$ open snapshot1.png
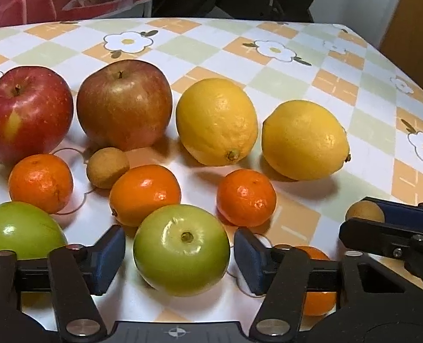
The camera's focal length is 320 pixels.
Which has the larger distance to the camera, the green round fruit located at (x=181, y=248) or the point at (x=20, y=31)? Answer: point at (x=20, y=31)
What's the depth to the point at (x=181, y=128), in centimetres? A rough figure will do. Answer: 21
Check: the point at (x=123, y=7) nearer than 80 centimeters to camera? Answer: No
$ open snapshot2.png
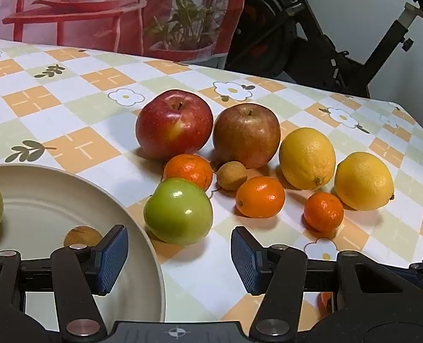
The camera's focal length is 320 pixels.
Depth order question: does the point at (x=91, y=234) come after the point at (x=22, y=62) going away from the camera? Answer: No
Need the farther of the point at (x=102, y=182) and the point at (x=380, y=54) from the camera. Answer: point at (x=380, y=54)
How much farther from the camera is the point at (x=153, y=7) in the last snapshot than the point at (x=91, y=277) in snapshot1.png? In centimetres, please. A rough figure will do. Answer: 84
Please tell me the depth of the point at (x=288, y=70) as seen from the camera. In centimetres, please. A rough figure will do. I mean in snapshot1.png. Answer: 35
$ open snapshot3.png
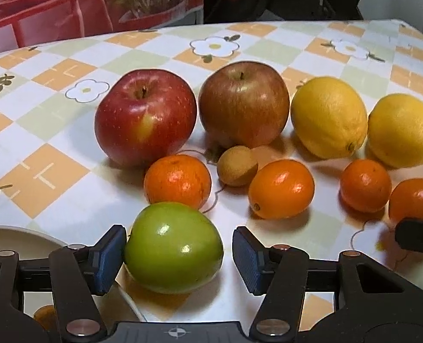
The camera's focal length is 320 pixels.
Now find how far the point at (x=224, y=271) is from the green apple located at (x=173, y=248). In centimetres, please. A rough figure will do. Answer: 5
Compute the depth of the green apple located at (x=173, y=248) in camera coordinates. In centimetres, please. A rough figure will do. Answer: 13
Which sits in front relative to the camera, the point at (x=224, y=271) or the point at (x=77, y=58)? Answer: point at (x=224, y=271)
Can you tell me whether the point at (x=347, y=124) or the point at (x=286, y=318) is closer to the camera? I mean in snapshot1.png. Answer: point at (x=286, y=318)
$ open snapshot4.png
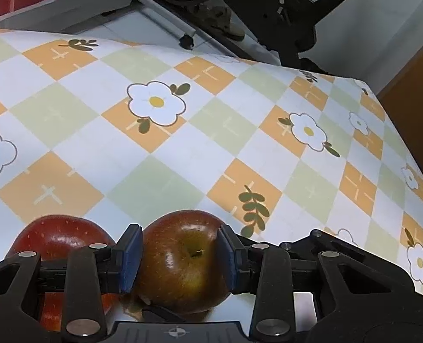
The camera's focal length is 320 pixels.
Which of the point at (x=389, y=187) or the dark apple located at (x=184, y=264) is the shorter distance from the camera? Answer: dark apple located at (x=184, y=264)
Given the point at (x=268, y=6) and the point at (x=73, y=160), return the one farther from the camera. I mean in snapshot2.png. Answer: point at (x=268, y=6)
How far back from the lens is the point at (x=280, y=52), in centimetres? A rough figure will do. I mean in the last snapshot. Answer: 112
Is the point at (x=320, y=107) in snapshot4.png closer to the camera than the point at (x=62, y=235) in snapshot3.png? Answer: No
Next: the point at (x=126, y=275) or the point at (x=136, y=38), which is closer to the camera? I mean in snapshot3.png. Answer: point at (x=126, y=275)
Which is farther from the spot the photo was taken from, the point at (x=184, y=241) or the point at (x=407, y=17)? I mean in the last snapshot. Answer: point at (x=407, y=17)
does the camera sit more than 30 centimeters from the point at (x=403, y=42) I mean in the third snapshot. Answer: Yes
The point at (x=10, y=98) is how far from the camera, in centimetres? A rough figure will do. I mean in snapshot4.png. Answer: 22
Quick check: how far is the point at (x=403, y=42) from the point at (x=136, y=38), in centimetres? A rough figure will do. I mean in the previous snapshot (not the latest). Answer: 40
